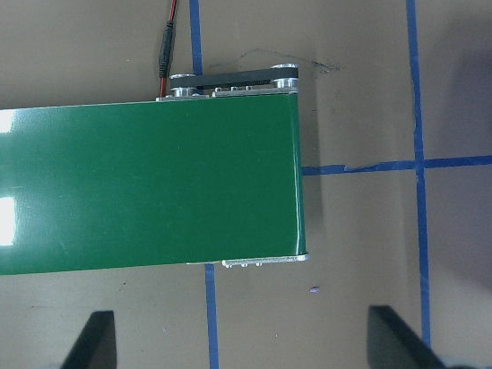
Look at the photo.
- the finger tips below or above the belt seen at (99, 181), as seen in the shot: below
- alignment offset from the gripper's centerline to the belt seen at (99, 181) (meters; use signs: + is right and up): [-0.112, 0.022]
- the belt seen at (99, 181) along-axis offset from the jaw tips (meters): 0.224
